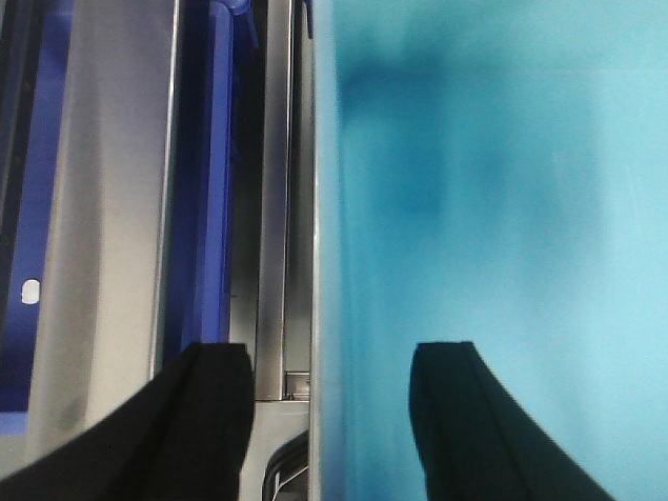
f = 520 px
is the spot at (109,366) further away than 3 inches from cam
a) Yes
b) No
a
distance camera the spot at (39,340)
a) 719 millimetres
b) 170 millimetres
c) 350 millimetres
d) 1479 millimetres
b
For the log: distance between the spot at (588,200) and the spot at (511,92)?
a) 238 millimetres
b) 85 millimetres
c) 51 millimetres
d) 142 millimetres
c
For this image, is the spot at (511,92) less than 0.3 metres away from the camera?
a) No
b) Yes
b
